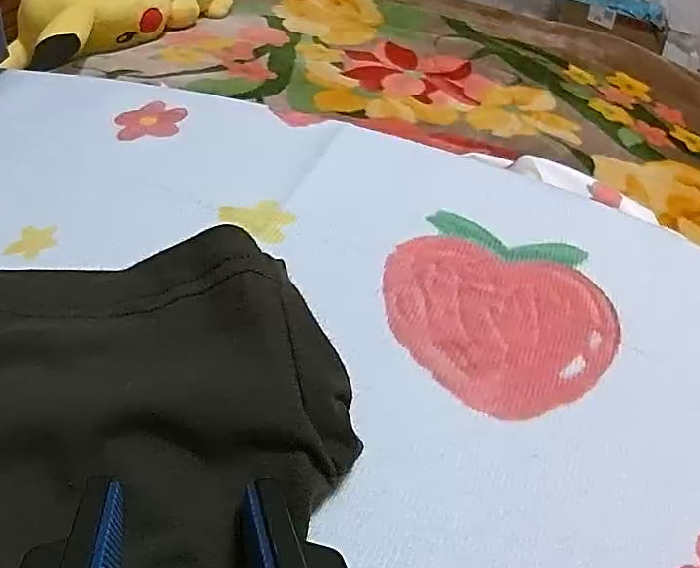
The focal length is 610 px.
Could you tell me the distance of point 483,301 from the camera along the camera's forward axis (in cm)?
20.1

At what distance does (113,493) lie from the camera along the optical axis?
4.10 inches

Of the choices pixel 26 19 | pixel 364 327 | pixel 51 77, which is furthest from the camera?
pixel 26 19

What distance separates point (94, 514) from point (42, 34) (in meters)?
0.850

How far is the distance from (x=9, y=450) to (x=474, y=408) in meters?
0.124

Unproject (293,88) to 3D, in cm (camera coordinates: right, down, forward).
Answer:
(-6.5, -26.4, 81.6)

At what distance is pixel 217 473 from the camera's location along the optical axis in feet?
0.445

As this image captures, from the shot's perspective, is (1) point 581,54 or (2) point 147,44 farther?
(1) point 581,54

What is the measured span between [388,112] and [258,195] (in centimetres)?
62.4

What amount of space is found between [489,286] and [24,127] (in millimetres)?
229

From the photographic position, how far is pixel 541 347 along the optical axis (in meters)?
0.189

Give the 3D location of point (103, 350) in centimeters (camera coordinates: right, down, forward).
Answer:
(-6.6, 1.8, 16.0)

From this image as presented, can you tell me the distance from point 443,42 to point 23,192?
36.46 inches

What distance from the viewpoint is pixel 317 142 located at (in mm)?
263

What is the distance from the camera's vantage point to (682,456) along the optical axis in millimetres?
163

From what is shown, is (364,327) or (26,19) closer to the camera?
(364,327)

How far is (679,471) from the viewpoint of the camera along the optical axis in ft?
0.524

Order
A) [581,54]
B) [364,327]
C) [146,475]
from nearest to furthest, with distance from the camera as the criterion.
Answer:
[146,475] → [364,327] → [581,54]

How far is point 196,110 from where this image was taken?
28.1 centimetres

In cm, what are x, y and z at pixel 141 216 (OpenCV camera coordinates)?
(-7.7, -2.6, 22.3)

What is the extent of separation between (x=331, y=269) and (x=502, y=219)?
73 millimetres

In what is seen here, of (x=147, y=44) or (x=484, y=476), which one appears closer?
(x=484, y=476)

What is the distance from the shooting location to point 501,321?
195mm
